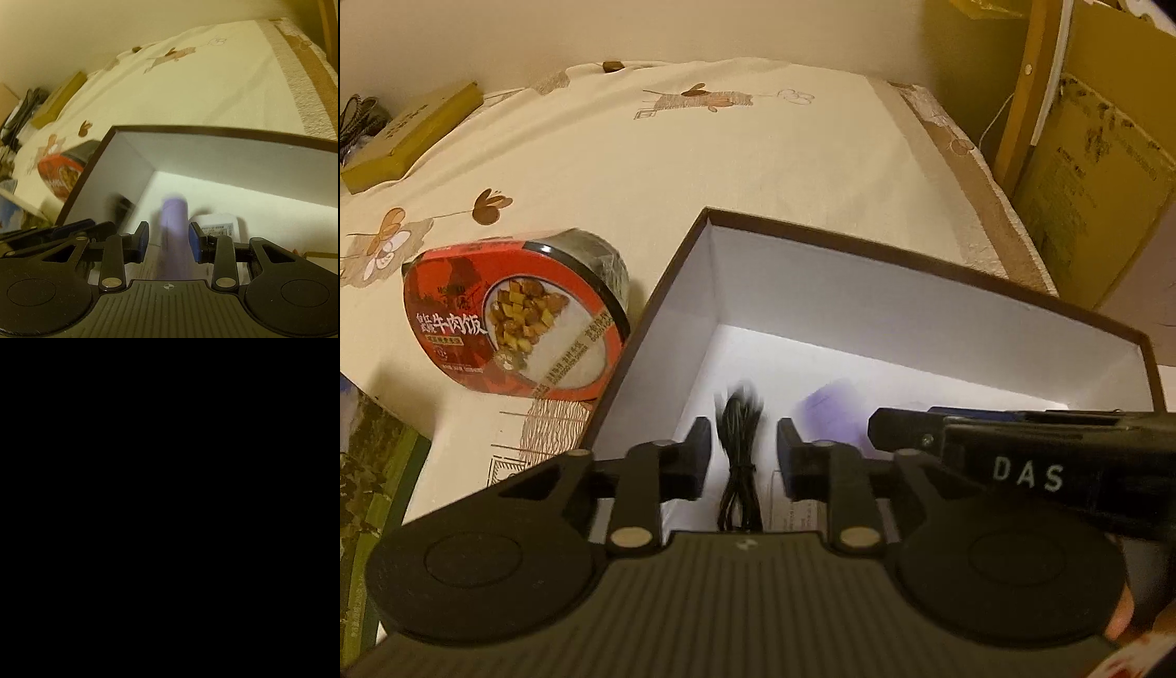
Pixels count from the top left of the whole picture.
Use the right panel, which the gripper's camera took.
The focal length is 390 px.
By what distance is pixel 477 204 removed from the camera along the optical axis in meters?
0.443

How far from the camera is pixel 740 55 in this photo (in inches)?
26.98

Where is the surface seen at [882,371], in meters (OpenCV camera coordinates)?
(0.106, 0.031, 0.292)

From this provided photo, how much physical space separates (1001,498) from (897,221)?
0.389m

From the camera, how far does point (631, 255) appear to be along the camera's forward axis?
37.5cm

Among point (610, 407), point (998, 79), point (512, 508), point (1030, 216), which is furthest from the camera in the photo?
point (998, 79)

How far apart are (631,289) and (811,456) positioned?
281 millimetres

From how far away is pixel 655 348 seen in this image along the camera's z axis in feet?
0.658

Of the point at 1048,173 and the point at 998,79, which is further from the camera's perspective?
the point at 998,79

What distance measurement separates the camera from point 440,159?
53.7cm

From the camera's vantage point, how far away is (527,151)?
51.2 centimetres

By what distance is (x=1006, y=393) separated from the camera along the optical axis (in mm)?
277

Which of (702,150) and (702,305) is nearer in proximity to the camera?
(702,305)

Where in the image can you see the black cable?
(740, 444)

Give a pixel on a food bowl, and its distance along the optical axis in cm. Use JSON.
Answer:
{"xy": [513, 324], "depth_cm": 23.2}

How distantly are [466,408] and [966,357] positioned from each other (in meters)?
0.413

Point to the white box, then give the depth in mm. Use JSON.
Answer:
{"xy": [862, 312], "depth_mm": 258}

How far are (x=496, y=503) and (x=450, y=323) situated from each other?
0.814 feet

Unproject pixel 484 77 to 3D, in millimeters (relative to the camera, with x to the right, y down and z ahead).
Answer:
(-689, -670, 681)

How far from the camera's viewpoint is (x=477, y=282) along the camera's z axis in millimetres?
214
